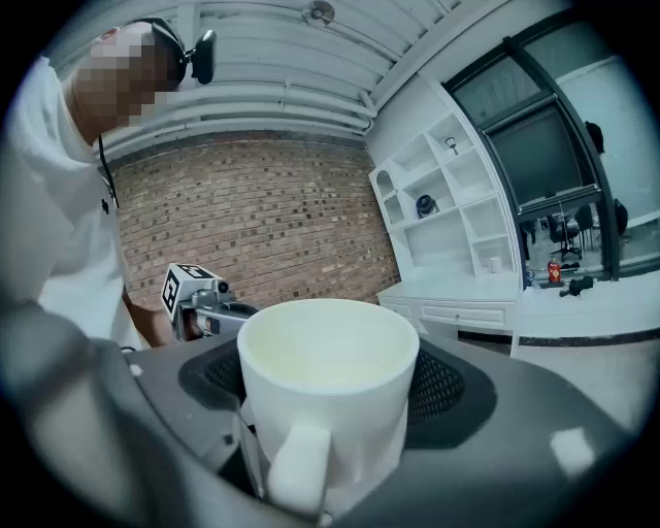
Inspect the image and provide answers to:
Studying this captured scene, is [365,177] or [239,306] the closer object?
[239,306]

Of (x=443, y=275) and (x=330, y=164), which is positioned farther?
(x=330, y=164)

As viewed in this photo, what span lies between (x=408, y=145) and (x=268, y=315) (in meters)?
1.561

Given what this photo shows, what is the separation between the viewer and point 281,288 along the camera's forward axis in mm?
1107

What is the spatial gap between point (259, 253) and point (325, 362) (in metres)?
1.116

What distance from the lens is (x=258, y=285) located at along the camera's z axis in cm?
104.1

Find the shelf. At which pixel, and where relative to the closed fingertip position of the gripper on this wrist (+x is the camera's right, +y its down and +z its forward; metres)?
(447,197), offset (1.005, -0.592, 1.003)

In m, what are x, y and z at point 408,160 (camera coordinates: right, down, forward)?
(0.768, -0.986, 1.294)

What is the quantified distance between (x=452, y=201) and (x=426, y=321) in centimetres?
100.2

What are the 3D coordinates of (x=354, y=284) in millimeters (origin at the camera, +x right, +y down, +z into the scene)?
(210, 218, 1391)

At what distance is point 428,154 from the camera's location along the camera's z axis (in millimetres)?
1119

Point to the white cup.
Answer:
(330,433)

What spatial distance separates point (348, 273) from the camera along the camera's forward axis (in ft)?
4.512

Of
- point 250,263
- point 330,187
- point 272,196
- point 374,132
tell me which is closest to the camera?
point 250,263

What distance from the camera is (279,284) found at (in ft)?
3.638

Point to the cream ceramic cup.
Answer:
(327, 382)

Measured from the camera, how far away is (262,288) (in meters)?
1.051

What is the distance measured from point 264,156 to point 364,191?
3.504 ft

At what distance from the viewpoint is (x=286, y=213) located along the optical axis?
1.196 meters

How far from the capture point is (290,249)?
1.177 m
